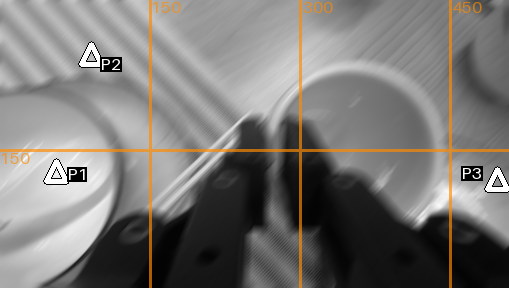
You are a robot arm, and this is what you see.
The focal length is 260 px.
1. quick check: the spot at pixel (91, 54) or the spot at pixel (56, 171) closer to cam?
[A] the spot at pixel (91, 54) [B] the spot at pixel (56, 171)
B
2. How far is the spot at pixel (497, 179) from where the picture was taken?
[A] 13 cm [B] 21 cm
B
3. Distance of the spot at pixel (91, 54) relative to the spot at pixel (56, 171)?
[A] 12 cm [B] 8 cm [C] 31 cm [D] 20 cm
A
